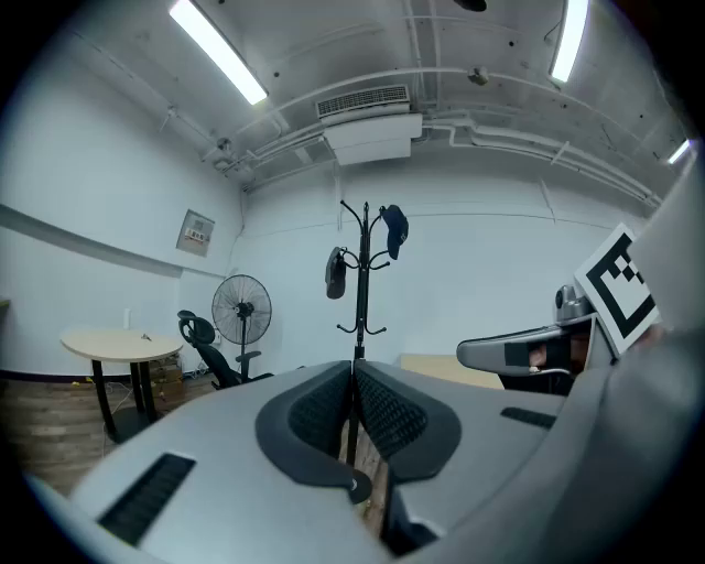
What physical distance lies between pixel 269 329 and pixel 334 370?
2174mm

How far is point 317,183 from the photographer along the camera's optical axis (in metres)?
2.161

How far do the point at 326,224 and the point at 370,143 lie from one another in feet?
3.596

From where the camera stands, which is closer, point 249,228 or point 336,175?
point 336,175

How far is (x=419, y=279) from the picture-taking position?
5.303 ft

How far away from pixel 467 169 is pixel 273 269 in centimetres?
284.6

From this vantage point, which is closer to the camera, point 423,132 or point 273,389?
point 273,389

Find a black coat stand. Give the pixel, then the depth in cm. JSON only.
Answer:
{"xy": [360, 290], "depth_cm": 85.3}

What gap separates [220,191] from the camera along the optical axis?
1983 mm

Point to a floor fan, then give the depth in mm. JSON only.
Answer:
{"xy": [240, 304], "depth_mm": 1704}

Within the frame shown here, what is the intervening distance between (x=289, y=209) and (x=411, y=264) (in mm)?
1819

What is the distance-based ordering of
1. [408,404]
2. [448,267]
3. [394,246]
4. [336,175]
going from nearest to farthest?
[408,404], [394,246], [448,267], [336,175]

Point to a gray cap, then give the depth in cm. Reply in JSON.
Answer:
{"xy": [334, 273], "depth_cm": 101.1}

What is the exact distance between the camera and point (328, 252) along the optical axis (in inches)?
75.36

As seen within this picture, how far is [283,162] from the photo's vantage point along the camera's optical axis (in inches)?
82.26

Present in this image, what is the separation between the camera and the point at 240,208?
7.804 ft

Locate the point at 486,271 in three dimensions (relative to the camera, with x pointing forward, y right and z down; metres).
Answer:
(1.449, 1.388, -0.094)

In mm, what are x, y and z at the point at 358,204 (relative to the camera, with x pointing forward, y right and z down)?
(1943, 86, -938)

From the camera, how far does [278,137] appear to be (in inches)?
65.28

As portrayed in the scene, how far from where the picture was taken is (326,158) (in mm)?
2128

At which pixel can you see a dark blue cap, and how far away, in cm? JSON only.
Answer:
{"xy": [396, 226], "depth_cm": 78.4}
